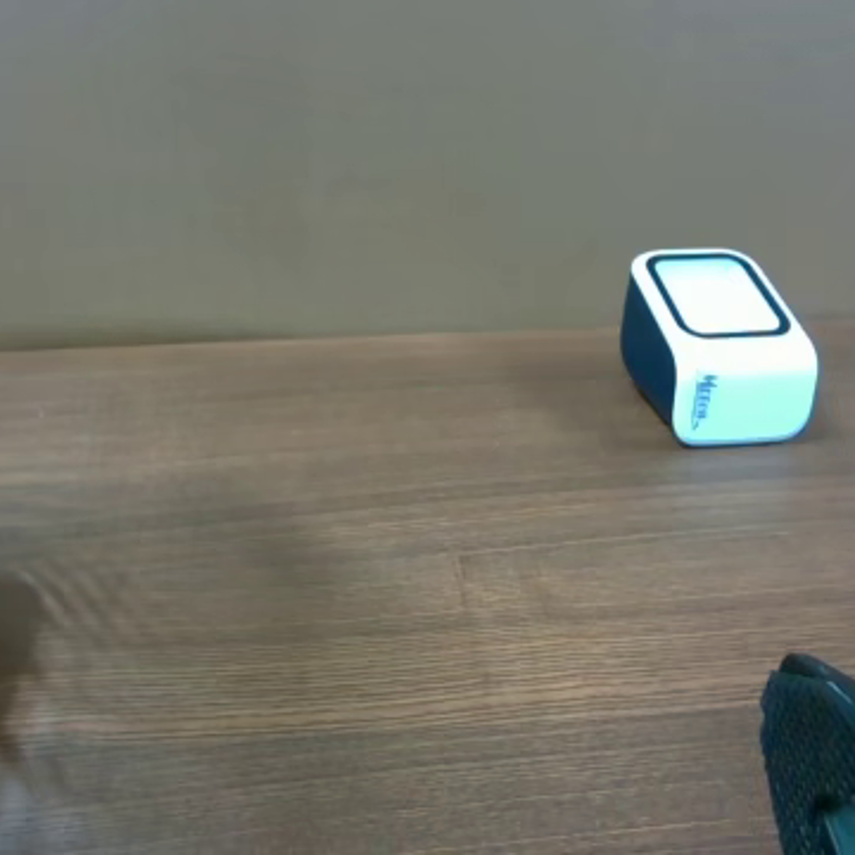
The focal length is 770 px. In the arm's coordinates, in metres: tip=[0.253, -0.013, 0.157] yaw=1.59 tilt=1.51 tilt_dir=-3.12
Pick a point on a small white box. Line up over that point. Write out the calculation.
Small white box: pixel (718, 355)
Going straight down, the gripper lands: below the image
Offset right in the image ≈ 0.201 m
Offset up in the image ≈ 0.345 m
Image right, in the arm's axes = (cos(yaw), sin(yaw)) = (cos(1.59), sin(1.59)) = (-0.019, 1.000)
Image up, in the arm's axes = (-sin(yaw), cos(yaw)) = (-1.000, -0.019)
Move = offset right × image right + offset up × image up = 0.201 × (-0.019, 1.000) + 0.345 × (-1.000, -0.019) = (-0.349, 0.194) m
New position = tip + move = (0.253, -0.013) + (-0.349, 0.194) = (-0.096, 0.181) m
Length of the move = √((-0.349)² + 0.194²) = 0.399 m
Lined up already (within 0.02 m)? 0.399 ≥ 0.02, so no
